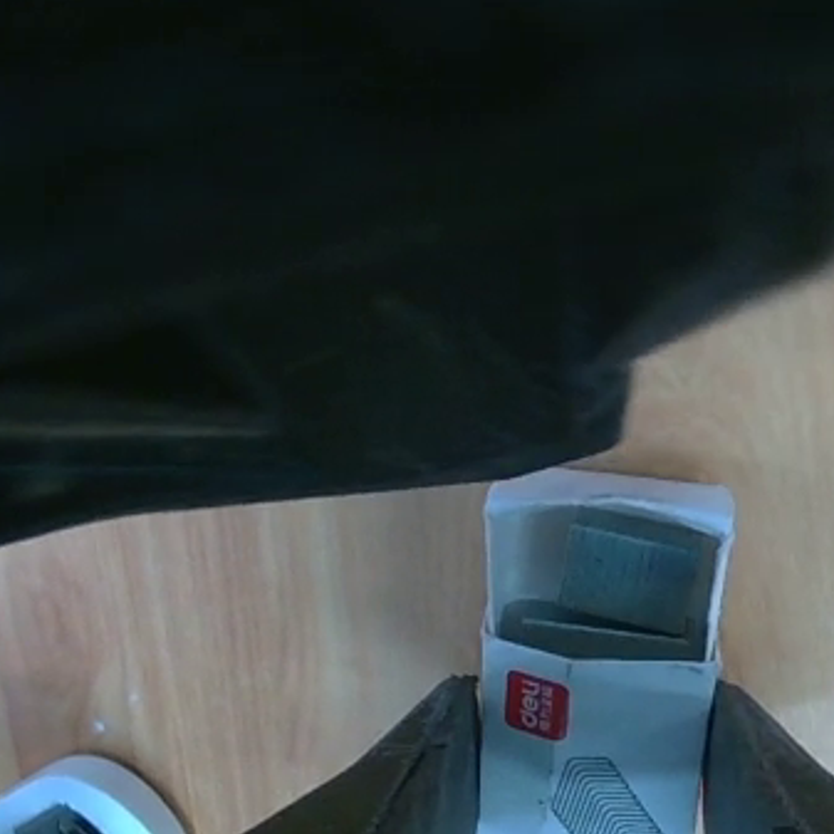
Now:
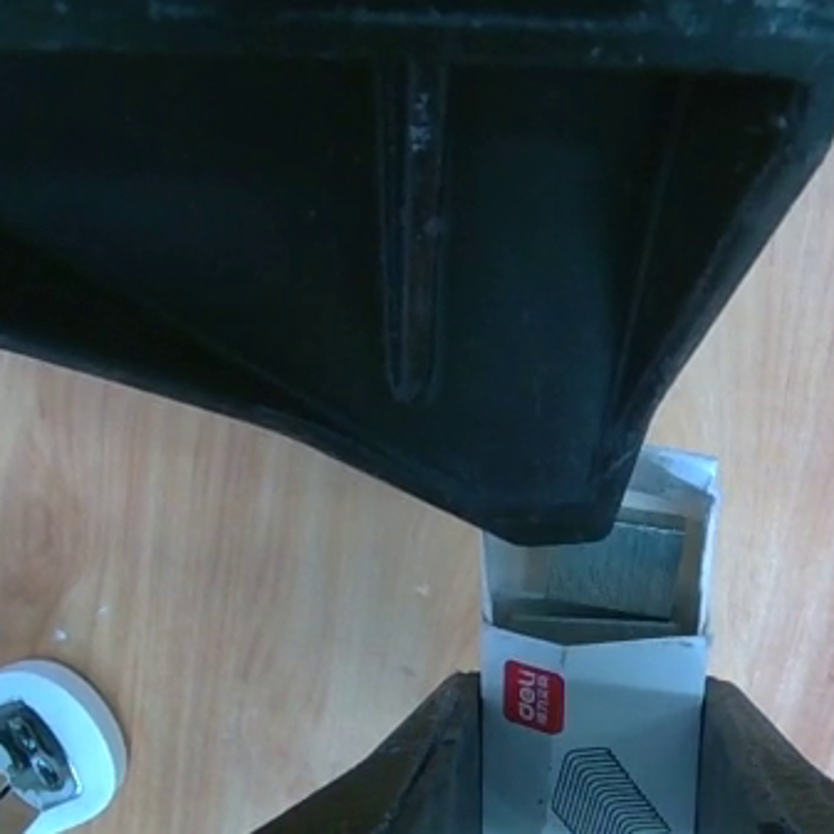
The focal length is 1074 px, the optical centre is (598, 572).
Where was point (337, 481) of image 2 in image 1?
[342, 535]
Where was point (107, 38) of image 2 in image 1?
moved
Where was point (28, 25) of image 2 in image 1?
moved
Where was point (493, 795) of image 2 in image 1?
moved
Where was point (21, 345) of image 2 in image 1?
moved
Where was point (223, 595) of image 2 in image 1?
[249, 671]
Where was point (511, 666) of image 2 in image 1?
moved
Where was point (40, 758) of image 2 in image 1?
out of view
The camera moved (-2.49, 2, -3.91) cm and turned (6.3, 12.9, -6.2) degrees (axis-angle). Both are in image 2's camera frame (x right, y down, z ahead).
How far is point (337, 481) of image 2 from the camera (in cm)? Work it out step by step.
Same point in image 1: (342, 535)
Lens distortion: small
With the camera's turn undone = (342, 535) rotated by (-6.3, -12.9, 6.2) degrees = (66, 612)
Disparity in x = 66 − 337 = -271 px
Pixels from centre = 66 − 598 = -532 px
Depth = (focal length × move right − pixels from centre × move ahead) / disparity = (1074 × (-2.49) − (-532) × (-3.91)) / (-271) = (-2674.26 − 2080.12) / (-271) = -4754.38 / (-271) = 17.5 cm
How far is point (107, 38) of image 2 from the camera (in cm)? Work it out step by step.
Same point in image 1: it moved, so can't triangulate
Estimated depth ≈ 5.3 cm
